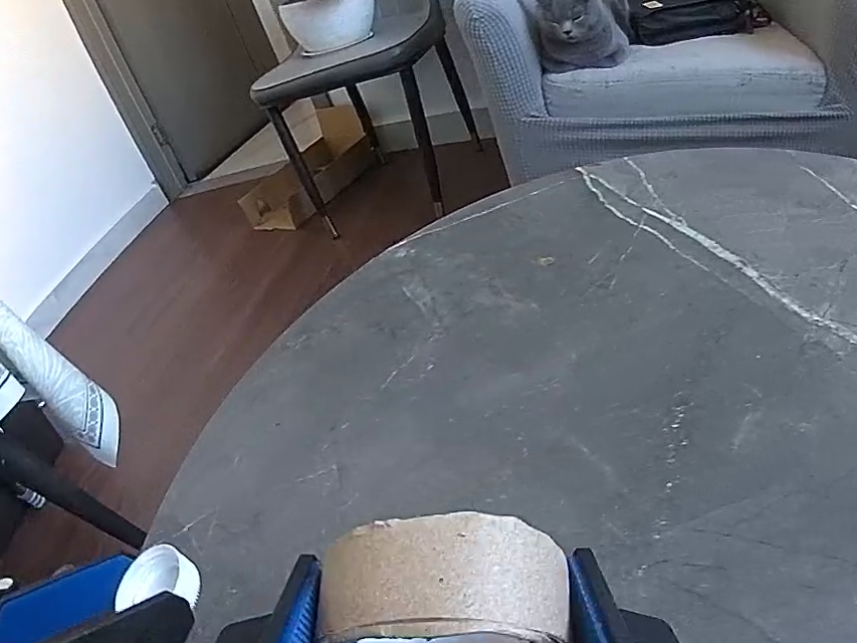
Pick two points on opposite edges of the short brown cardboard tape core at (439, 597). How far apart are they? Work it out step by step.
Actual size ≈ 4.4 cm
Edges: (317, 597), (571, 597)
Size in pixels = 571 - 317 = 254 px
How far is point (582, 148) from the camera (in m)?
0.958
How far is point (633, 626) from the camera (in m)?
0.090
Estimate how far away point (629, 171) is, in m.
0.321
